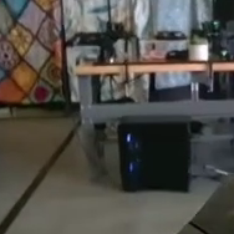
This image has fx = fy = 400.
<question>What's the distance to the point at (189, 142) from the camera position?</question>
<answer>approx. 2.61m</answer>
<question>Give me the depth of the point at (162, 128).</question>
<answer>approx. 2.63m</answer>
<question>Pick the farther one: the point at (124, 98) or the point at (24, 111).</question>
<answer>the point at (24, 111)</answer>
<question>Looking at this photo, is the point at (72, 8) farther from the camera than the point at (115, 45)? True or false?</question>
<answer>true</answer>
